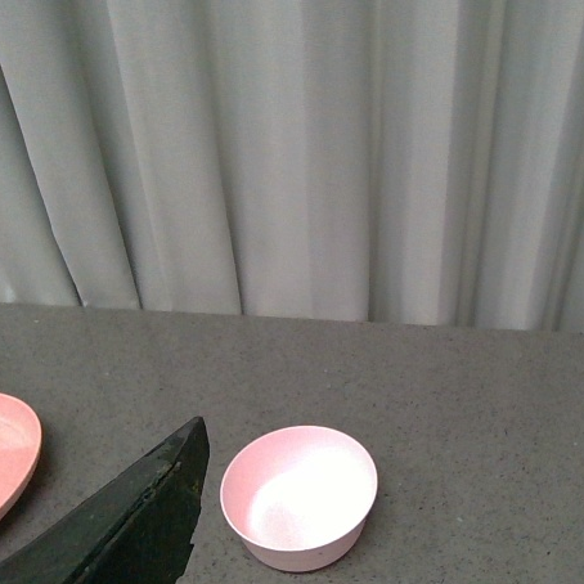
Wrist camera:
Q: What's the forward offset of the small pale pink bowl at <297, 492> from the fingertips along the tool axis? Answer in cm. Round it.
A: Roughly 24 centimeters
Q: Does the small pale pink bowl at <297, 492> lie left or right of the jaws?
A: Left
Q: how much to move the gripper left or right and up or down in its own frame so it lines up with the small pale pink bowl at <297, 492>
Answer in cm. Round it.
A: Left by 7 centimeters and down by 29 centimeters
